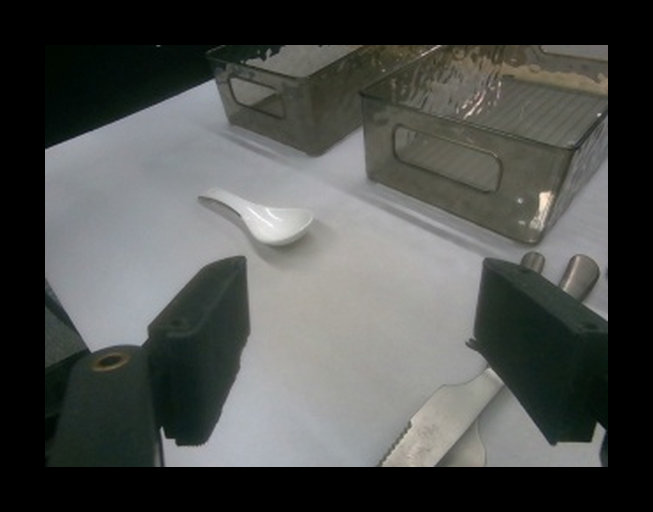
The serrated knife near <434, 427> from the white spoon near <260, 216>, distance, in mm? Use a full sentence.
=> The direct distance between the serrated knife near <434, 427> and the white spoon near <260, 216> works out to 202 mm.
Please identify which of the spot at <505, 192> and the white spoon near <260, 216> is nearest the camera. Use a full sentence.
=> Of the two, the spot at <505, 192> and the white spoon near <260, 216>, the one nearest the camera is the spot at <505, 192>.
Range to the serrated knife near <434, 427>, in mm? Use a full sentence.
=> Measured from the camera, the serrated knife near <434, 427> is 171 mm away.
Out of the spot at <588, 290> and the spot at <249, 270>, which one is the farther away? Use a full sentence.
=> Ranking the spot at <588, 290> and the spot at <249, 270> by depth, the farther comes out as the spot at <249, 270>.
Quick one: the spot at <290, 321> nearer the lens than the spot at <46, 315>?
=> Yes.
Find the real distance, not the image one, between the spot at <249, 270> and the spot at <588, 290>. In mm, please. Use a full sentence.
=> The actual distance between the spot at <249, 270> and the spot at <588, 290> is close to 216 mm.
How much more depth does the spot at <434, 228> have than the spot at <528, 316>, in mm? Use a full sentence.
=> The depth of the spot at <434, 228> exceeds that of the spot at <528, 316> by 206 mm.
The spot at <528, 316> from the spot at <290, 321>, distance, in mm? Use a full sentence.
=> The segment joining the spot at <528, 316> and the spot at <290, 321> has a length of 176 mm.
